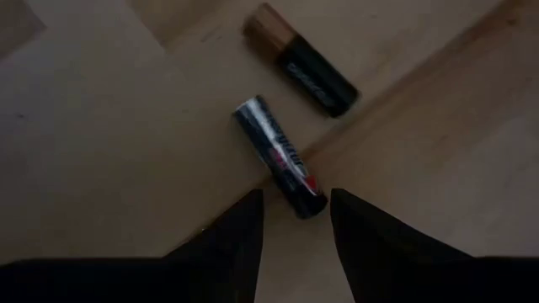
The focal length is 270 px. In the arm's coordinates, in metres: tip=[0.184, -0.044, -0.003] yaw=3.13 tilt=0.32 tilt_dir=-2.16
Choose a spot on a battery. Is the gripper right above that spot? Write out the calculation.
Battery: pixel (296, 182)
Spot straight below the gripper: (296, 201)
Error right in the image: about -0.002 m
Error up in the image: about 0.009 m
Image right, in the arm's axes = (cos(yaw), sin(yaw)) = (cos(3.13), sin(3.13)) = (-1.000, 0.012)
Image up, in the arm's axes = (-sin(yaw), cos(yaw)) = (-0.012, -1.000)
Move = error right * image right + error up * image up = -0.002 * (-1.000, 0.012) + 0.009 * (-0.012, -1.000) = (0.002, -0.009) m
New position = tip + move = (0.184, -0.044) + (0.002, -0.009) = (0.186, -0.053) m
Length of the move = sqrt(0.002^2 + (-0.009)^2) = 0.009 m
Lined up (within 0.02 m)? 0.009 < 0.02, so yes
